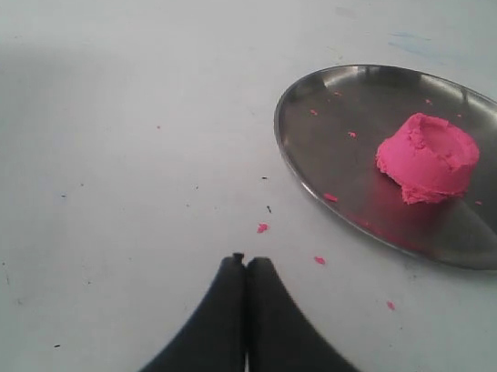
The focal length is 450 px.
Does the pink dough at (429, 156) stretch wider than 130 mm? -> Nope
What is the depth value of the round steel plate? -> 334 mm
